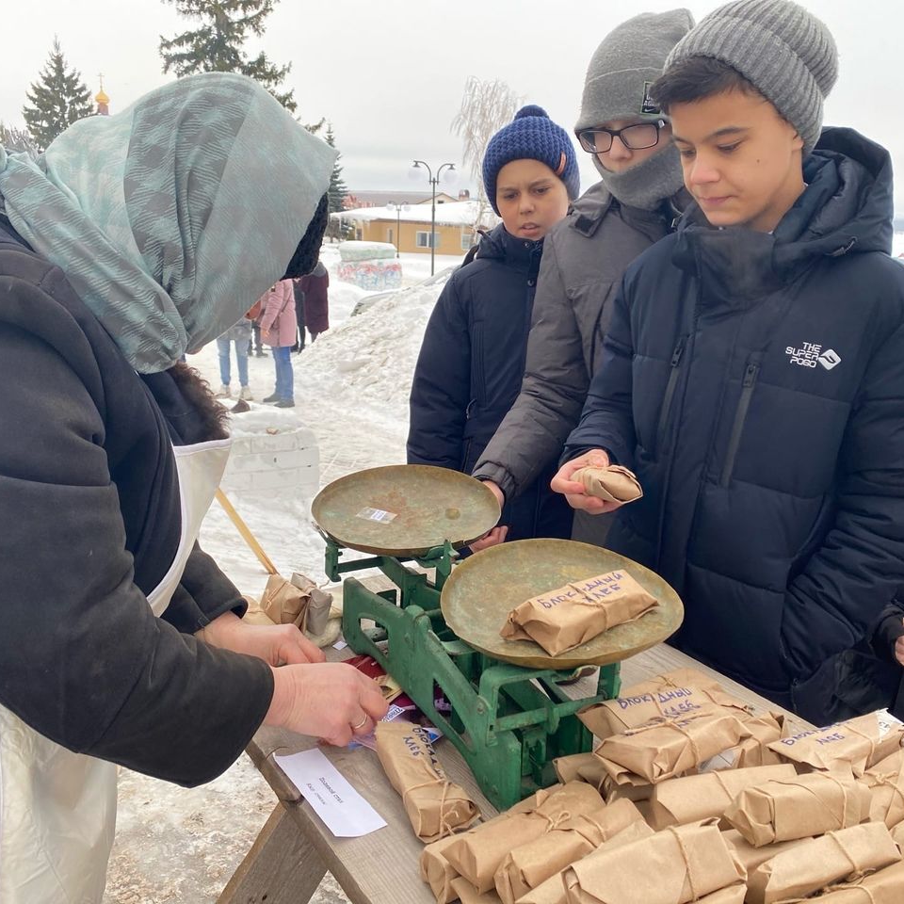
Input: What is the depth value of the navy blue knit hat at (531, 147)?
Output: Roughly 183.0 cm from the viewpoint.
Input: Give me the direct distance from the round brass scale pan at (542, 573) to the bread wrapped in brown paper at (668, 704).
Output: Estimated: 19.6 cm.
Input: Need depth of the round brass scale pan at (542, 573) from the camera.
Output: Close to 110.8 cm.
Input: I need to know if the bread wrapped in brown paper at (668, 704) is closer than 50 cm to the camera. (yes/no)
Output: no
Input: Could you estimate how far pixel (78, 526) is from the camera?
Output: It's roughly 82.0 cm from the lens.
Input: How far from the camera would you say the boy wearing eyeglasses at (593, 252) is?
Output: Maybe 164.5 cm.
